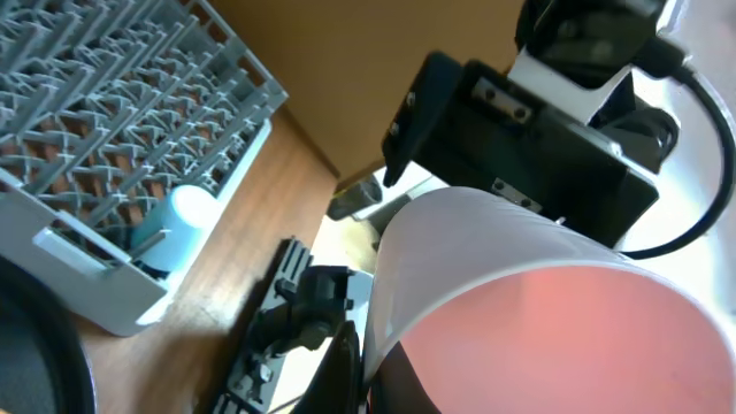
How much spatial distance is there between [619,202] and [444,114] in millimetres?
102

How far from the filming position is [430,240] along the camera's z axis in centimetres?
9.0

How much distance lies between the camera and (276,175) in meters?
0.755

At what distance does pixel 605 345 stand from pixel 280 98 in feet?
2.332

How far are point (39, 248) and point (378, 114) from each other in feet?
2.261

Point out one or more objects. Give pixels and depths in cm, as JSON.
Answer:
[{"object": "light-blue cup", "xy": [184, 219], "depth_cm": 39.0}]

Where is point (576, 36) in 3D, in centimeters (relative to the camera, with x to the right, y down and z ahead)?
(9.8, -8.1, 17.4)

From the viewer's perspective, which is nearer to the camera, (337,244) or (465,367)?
(465,367)

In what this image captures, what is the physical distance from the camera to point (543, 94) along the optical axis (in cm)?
20.2

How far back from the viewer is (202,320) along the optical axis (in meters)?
0.475

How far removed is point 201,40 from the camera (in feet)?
2.143

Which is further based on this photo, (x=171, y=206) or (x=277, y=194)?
(x=277, y=194)

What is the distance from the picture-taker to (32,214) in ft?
0.975

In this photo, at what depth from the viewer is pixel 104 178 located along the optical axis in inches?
17.01

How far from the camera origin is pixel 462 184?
227mm

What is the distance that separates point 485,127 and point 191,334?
42.1 centimetres

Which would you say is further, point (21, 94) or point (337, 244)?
point (337, 244)

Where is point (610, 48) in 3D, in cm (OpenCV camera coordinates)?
(11.1, -7.3, 17.0)
